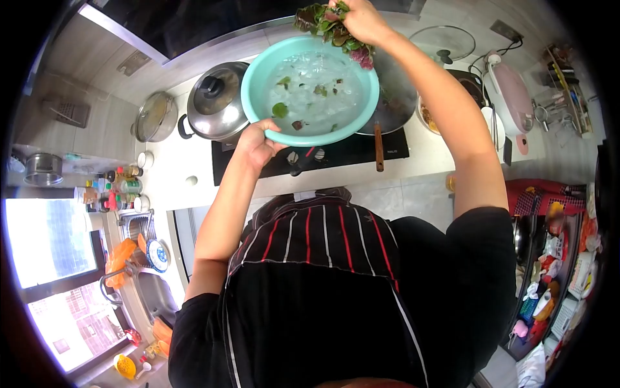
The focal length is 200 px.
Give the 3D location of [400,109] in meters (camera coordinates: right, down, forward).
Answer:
(0.280, -0.246, 0.523)

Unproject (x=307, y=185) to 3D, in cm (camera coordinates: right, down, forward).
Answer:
(-0.4, -2.1, 73.2)

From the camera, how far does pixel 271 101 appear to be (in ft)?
1.476

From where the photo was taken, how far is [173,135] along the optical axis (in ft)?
2.524

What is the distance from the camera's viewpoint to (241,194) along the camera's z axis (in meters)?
0.340

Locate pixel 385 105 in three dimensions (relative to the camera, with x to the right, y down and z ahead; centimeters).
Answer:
(24.2, -26.8, 55.0)

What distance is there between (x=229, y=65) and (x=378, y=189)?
47.97 inches

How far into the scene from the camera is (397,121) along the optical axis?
1.778 ft

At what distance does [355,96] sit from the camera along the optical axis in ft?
1.316

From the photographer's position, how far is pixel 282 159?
0.732m

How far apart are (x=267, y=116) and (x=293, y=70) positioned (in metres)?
0.143

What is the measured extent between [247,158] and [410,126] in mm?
625

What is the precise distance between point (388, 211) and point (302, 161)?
3.818 feet

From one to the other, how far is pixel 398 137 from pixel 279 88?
48.2 centimetres

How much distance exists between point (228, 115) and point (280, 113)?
0.634ft

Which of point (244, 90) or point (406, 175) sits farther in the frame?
point (406, 175)

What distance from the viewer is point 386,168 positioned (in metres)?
0.688

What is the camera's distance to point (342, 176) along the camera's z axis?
71.4cm

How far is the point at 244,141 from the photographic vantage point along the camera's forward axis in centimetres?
32.9

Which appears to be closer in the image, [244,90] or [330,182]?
[244,90]
